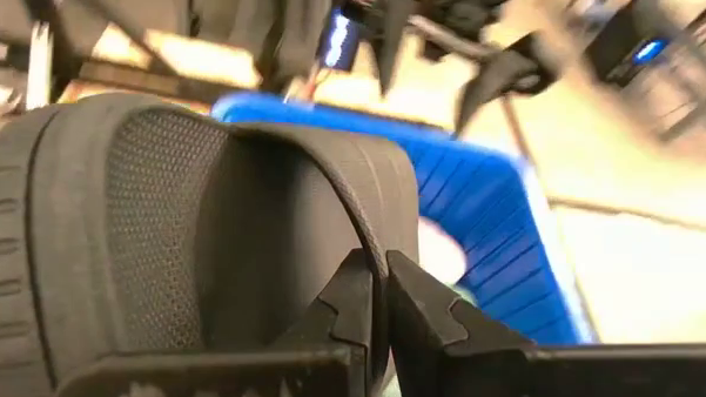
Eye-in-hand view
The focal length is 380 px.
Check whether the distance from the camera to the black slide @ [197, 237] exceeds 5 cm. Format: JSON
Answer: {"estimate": true}
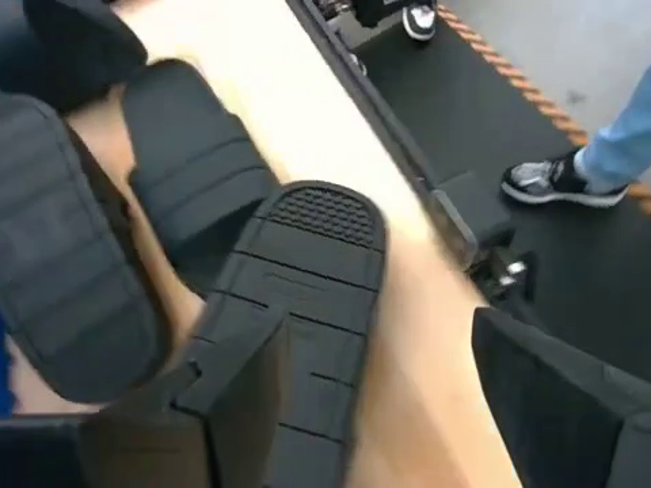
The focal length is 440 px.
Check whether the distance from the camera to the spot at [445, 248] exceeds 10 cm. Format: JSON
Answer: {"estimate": true}
